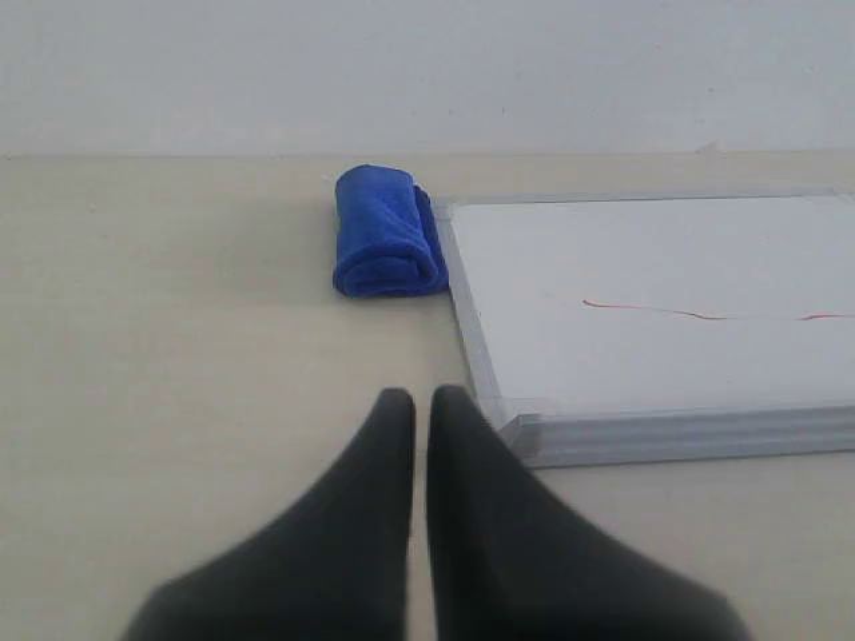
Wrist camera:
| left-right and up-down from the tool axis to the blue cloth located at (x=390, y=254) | Left 25 mm; down 62 mm |
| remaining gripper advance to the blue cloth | 326 mm |
